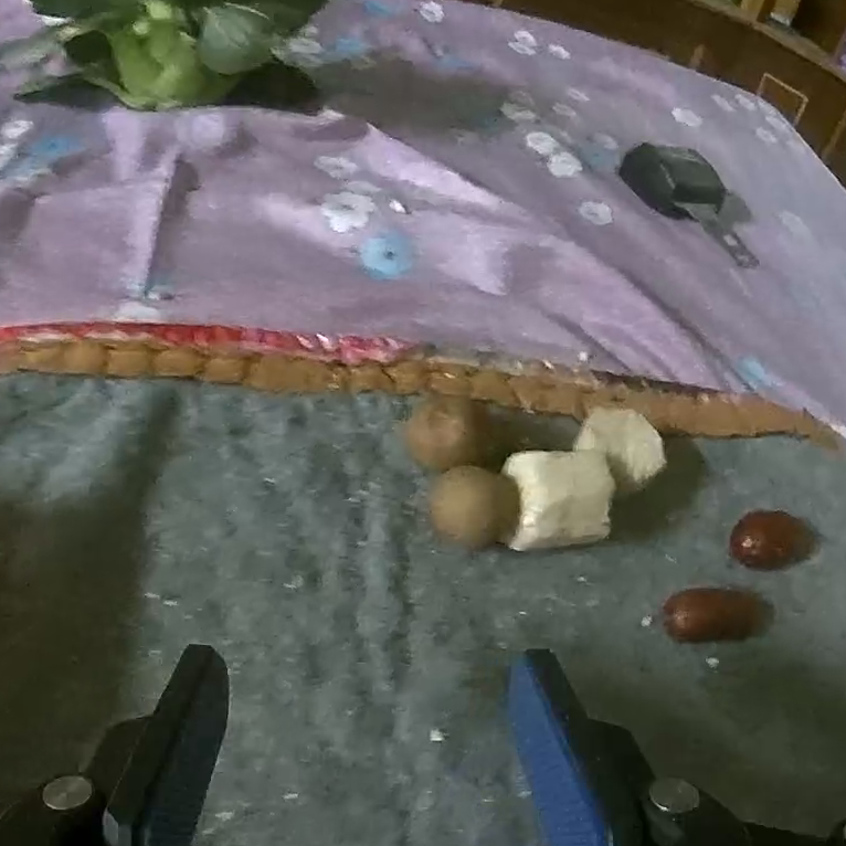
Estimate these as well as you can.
Operator: In a horizontally mirrored copy of this shot, the leafy potted plant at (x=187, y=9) sits on which side of the dark brown date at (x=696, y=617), left or right?
Robot: right
Operator: If you removed whichever of the dark brown date or the small brown fruit at (x=475, y=507) is further left in the image, which would remain?
Robot: the dark brown date
Operator: If the wrist camera were aimed at the leafy potted plant, which way should it pan to aim at the small brown fruit at (x=475, y=507), right or left?
Robot: right
Operator: Pulled directly away from the camera, would the small brown fruit at (x=475, y=507) lead the way ahead of the leafy potted plant?
Robot: no
Operator: A robot ignoring depth compares the image sizes of the dark brown date and the leafy potted plant. Would it underestimate or overestimate the true size of the dark brown date relative to the leafy potted plant?
Robot: overestimate
